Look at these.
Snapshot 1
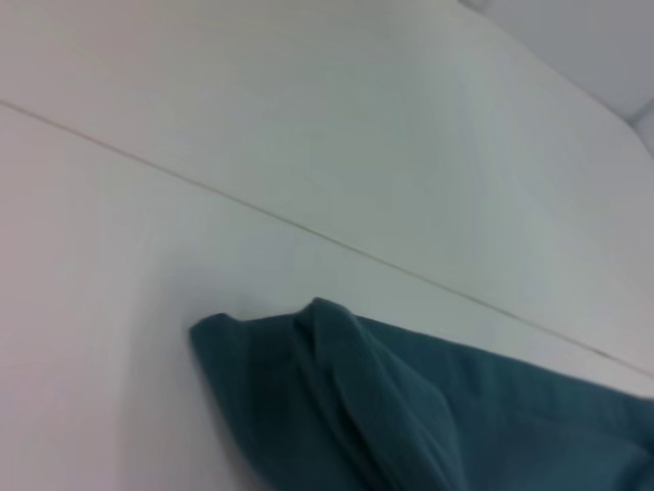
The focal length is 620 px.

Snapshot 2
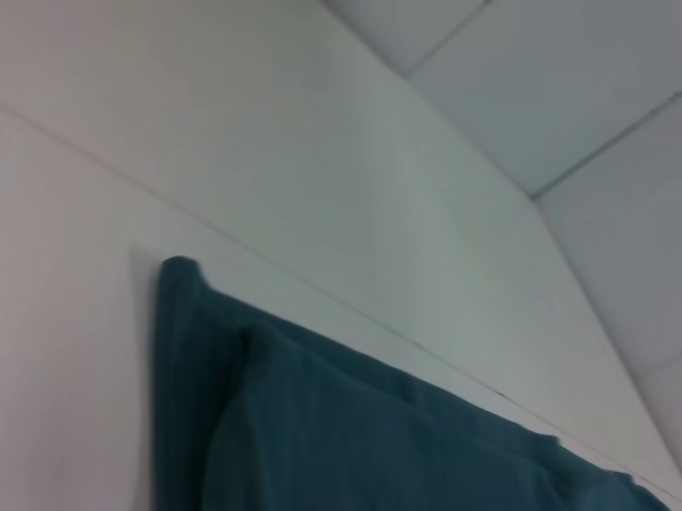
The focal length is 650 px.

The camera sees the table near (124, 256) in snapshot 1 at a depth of 267 mm.
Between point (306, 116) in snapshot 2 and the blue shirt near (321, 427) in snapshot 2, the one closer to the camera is the blue shirt near (321, 427) in snapshot 2.
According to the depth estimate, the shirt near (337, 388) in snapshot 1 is 281 mm from the camera.
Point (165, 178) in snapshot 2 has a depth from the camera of 356 mm.
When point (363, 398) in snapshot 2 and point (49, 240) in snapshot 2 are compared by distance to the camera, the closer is point (49, 240) in snapshot 2.
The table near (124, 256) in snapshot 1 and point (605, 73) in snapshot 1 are 958 mm apart.
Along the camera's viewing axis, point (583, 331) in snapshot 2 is 906 mm out.
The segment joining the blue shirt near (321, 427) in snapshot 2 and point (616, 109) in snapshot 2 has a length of 954 mm.
